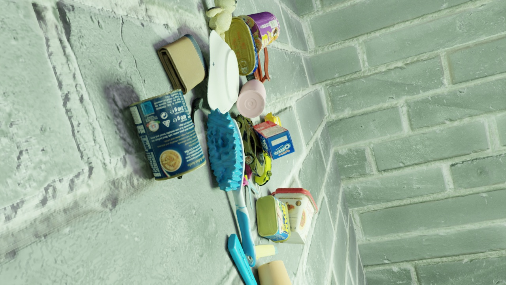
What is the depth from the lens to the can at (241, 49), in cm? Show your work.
Edge pixels: (231, 18), (254, 71)
True span parallel to the image plane ~ 15.0 cm
Span in the image = sqrt((254 - 231)**2 + (71 - 18)**2) = 58 px
Focal length ~ 360 px
Depth = focal length * true span / span in the image = 360 * 15.0 / 58 = 93.1 cm
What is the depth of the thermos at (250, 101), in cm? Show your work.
Edge pixels: (251, 79), (251, 118)
True span parallel to the image plane ~ 9.7 cm
Span in the image = 118 - 79 = 39 px
Depth = focal length * true span / span in the image = 360 * 9.7 / 39 = 89.5 cm
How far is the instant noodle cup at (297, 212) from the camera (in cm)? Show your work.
Edge pixels: (294, 187), (294, 243)
True span parallel to the image plane ~ 15.0 cm
Span in the image = 243 - 187 = 56 px
Depth = focal length * true span / span in the image = 360 * 15.0 / 56 = 96.4 cm
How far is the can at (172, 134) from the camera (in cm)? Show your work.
Edge pixels: (151, 97), (180, 178)
True span parallel to the image plane ~ 11.9 cm
Span in the image = sqrt((180 - 151)**2 + (178 - 97)**2) = 86 px
Depth = focal length * true span / span in the image = 360 * 11.9 / 86 = 49.8 cm
